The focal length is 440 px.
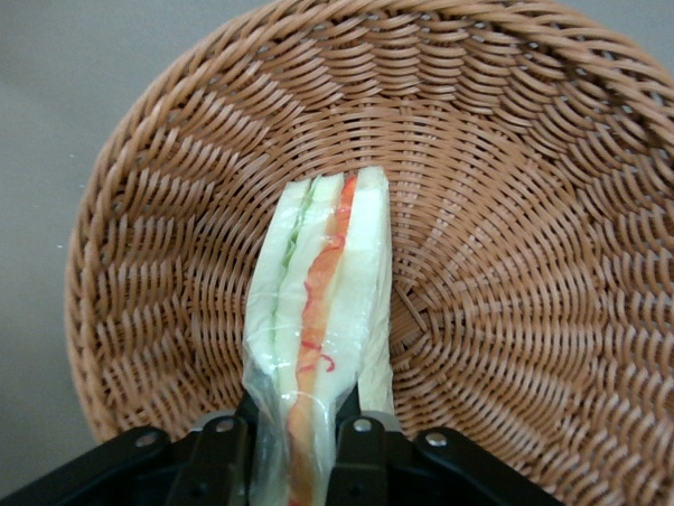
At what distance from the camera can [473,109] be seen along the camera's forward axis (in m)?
0.20

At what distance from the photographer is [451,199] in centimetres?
21.2

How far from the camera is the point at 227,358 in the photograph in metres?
0.24

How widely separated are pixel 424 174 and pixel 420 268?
4.7 centimetres

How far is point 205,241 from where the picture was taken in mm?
229

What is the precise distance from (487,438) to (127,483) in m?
0.19

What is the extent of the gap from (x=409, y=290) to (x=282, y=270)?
0.296 ft

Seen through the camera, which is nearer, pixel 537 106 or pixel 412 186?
pixel 537 106

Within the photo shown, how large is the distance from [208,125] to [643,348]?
0.22 meters

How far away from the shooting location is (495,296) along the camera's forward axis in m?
0.22

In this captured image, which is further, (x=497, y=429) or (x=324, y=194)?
(x=497, y=429)

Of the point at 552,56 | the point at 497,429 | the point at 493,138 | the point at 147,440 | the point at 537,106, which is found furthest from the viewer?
the point at 497,429

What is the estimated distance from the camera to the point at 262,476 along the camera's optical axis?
0.13 m

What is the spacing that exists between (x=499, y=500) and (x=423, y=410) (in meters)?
0.15

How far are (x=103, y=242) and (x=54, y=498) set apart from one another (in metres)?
0.13

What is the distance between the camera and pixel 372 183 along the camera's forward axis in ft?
0.57

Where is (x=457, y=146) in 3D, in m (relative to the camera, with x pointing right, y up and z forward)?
(0.058, 0.052, 0.210)

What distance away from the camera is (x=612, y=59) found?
0.527 feet

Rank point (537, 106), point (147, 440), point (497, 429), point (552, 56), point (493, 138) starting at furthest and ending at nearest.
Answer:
point (497, 429) → point (493, 138) → point (537, 106) → point (552, 56) → point (147, 440)

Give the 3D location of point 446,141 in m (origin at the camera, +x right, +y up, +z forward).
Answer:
(0.053, 0.054, 0.210)

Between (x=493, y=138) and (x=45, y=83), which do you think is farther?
(x=45, y=83)

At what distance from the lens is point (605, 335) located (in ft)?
0.71

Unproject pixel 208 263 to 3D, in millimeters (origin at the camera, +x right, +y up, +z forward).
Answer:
(-68, -6, 231)
